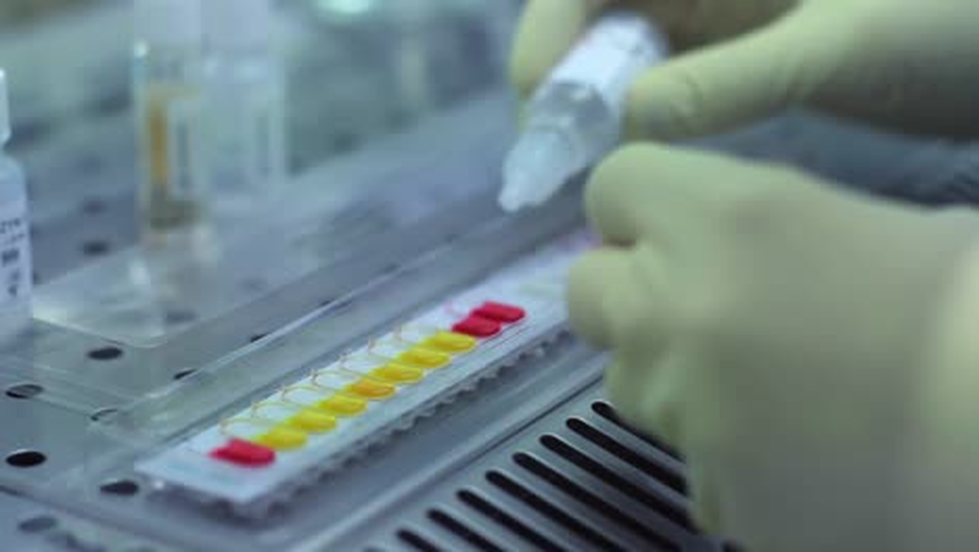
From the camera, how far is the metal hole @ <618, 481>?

Roughly 19.1 in.

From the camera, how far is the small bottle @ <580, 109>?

Roughly 21.3 in.

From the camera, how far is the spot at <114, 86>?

Roughly 28.3 in.

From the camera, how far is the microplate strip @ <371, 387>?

Roughly 19.6 in.

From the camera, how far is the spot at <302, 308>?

Roughly 21.9 in.

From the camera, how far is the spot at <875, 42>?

Roughly 22.4 in.

